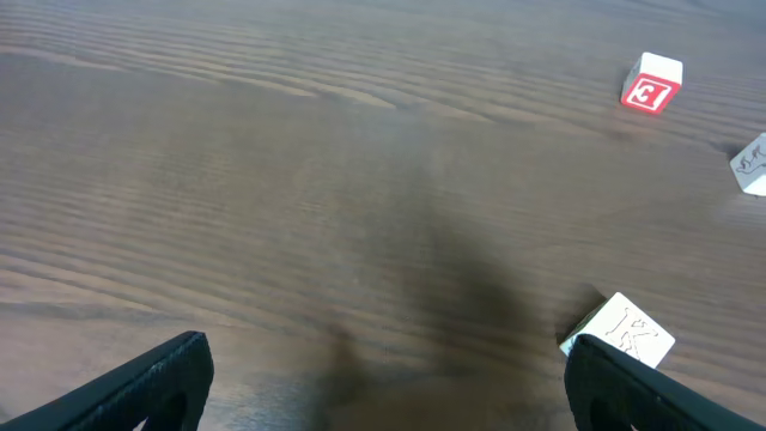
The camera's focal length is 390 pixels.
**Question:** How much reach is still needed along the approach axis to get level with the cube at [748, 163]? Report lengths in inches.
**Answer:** ~7.1 in

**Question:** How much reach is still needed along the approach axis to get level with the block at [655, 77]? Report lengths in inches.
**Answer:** ~9.1 in

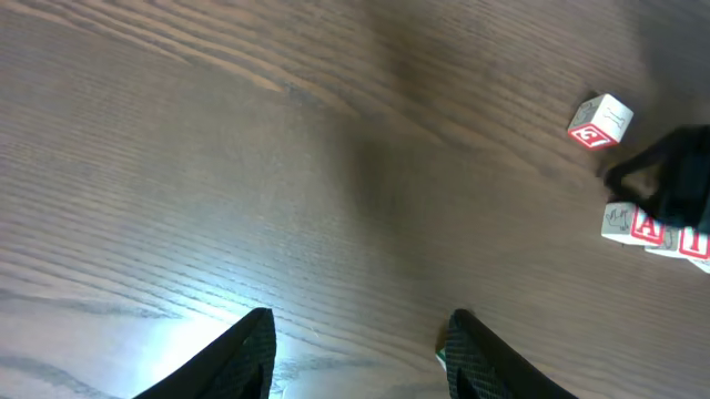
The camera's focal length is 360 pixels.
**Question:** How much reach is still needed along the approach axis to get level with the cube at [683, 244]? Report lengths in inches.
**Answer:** ~6.8 in

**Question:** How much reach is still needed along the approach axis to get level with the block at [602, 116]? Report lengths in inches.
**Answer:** ~8.5 in

